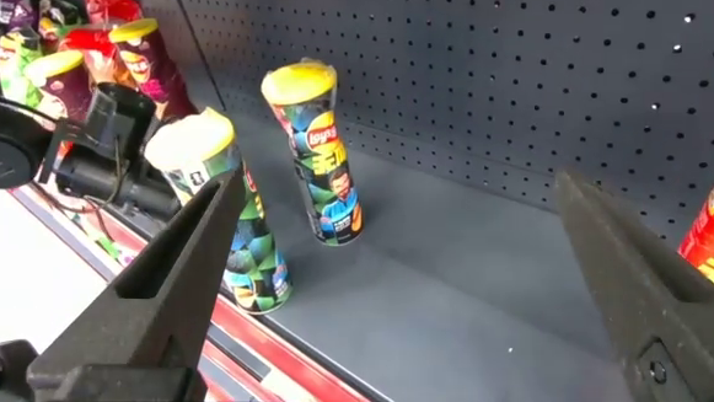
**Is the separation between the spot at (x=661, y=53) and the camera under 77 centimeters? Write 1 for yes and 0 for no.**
1

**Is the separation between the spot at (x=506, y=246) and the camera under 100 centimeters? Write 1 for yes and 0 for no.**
1

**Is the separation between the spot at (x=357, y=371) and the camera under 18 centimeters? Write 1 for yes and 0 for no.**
0

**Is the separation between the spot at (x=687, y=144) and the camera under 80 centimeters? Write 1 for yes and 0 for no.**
1

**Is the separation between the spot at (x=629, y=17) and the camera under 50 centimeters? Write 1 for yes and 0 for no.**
1

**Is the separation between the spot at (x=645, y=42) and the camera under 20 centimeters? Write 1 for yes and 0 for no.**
0

